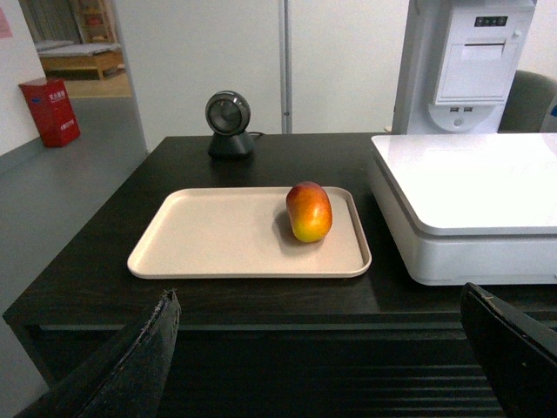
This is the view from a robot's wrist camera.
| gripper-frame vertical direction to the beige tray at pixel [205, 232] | Down |
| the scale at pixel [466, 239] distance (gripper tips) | 305mm |
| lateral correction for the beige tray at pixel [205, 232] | Left |
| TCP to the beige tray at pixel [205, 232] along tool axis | 344mm |
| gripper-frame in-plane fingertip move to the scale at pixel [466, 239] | 174mm to the right, then 128mm down |
